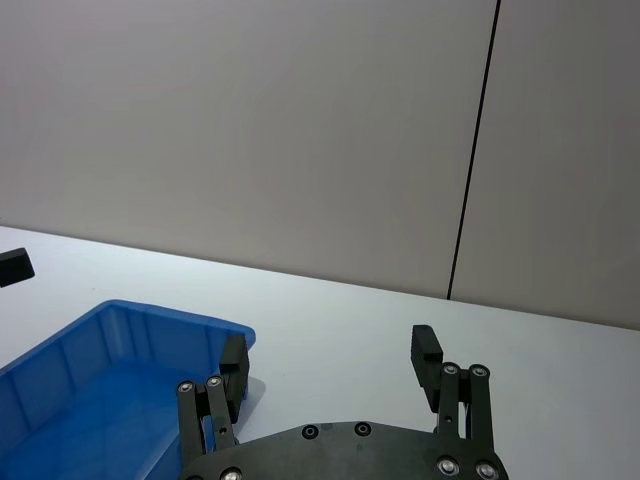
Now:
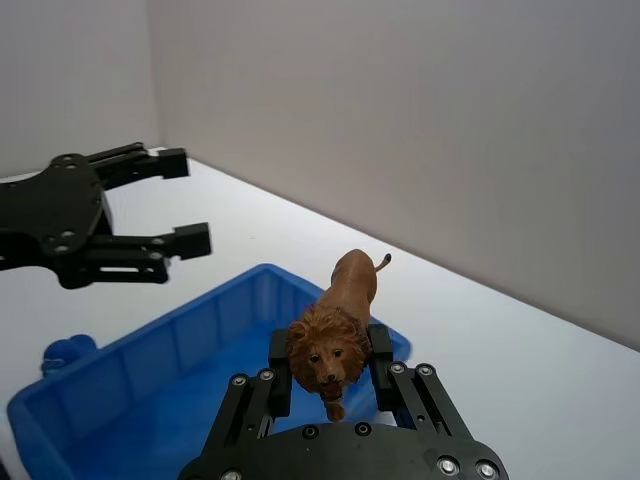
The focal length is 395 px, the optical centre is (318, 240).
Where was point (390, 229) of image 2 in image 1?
[231, 250]
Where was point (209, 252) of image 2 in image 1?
[36, 277]
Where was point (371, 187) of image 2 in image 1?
[205, 216]
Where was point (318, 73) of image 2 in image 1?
[131, 121]
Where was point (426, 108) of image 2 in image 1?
[235, 139]
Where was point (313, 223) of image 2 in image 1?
[157, 262]
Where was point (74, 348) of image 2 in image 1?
out of view
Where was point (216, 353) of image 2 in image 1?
[71, 401]
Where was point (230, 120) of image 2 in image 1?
[46, 178]
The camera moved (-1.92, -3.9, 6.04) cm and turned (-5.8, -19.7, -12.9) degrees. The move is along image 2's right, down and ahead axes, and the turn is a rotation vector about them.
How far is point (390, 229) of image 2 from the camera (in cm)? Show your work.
Same point in image 1: (231, 250)
Lens distortion: small
Without the rotation = (231, 250) rotated by (5.8, 19.7, 12.9) degrees = (372, 206)
Disparity in y = 206 - 229 = -23 px
Pixels from centre = 206 - 240 = -34 px
Depth = (focal length · move down - pixels from centre · move ahead) / disparity = (395 · (-3.9) - (-34) · 6.04) / (-23) = (-1540.5 - (-205.36)) / (-23) = -1335.14 / (-23) = 58.0 cm
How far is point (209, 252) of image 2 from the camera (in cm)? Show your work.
Same point in image 1: (36, 277)
Lens distortion: small
Without the rotation = (36, 277) rotated by (5.8, 19.7, 12.9) degrees = (208, 194)
Disparity in y = 194 - 252 = -58 px
Pixels from centre = 194 - 240 = -46 px
Depth = (focal length · move down - pixels from centre · move ahead) / disparity = (395 · (-3.9) - (-46) · 6.04) / (-58) = (-1540.5 - (-277.84)) / (-58) = -1262.66 / (-58) = 21.8 cm
